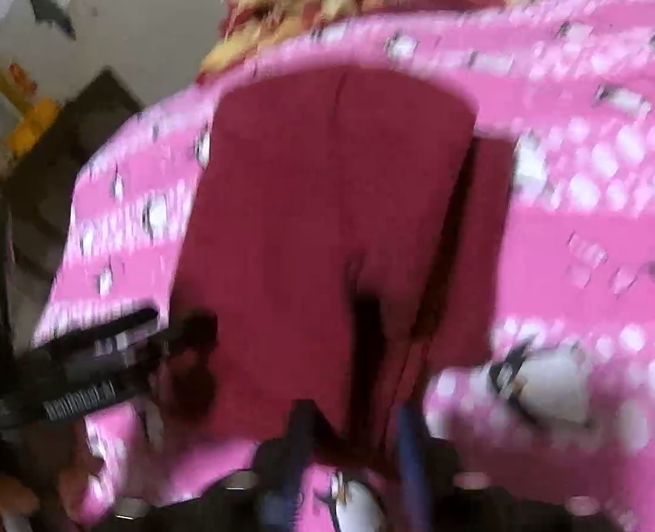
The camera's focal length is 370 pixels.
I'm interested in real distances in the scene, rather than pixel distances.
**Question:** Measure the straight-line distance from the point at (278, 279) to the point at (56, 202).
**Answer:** 2.451 metres

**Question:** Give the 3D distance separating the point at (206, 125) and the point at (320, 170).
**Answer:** 0.225 metres

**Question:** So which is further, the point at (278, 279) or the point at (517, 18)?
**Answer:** the point at (517, 18)

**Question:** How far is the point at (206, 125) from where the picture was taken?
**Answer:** 0.371 metres

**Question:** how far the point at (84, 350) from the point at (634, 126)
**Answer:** 0.393 metres

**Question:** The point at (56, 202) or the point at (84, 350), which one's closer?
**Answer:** the point at (84, 350)

